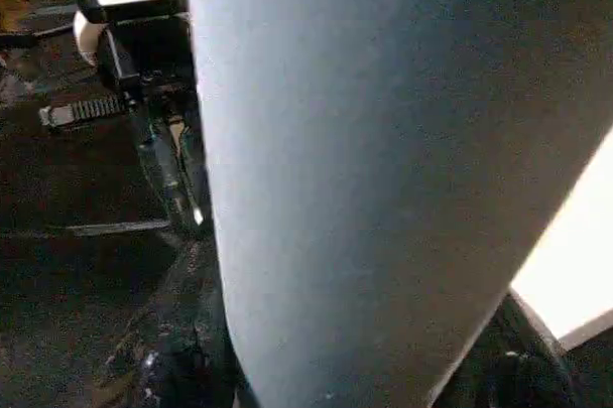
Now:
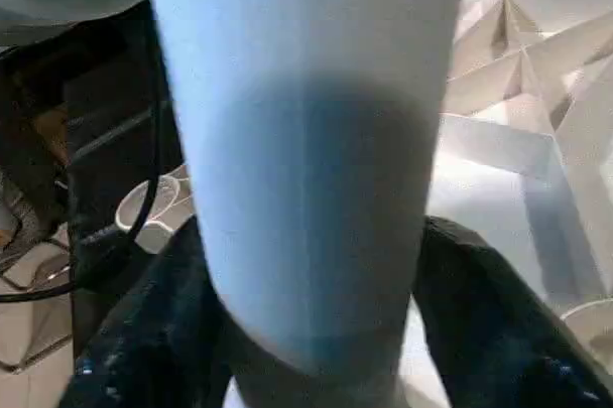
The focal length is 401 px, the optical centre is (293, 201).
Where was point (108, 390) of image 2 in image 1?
on the gripper
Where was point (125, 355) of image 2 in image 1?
on the gripper
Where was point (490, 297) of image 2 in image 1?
on the gripper
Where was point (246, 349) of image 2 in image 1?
on the gripper
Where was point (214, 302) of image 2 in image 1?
on the gripper
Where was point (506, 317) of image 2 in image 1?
on the gripper
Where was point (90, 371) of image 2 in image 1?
on the gripper
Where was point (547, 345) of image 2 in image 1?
on the gripper
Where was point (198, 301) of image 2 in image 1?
on the gripper
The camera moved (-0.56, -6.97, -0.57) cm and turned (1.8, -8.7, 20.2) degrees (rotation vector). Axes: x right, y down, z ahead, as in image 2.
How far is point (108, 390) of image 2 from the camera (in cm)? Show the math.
Match in image 1: it moves with the camera, so can't triangulate
Depth by eye ≈ 5.0 cm
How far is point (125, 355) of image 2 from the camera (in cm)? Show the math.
Match in image 1: it moves with the camera, so can't triangulate
Depth by eye ≈ 5.3 cm
